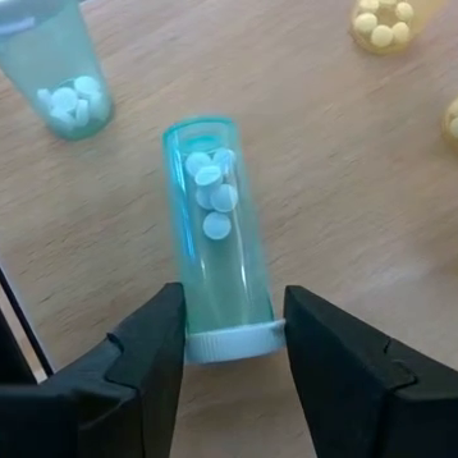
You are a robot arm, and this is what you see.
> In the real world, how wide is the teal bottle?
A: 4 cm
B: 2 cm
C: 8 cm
B
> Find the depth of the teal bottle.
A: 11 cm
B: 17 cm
A
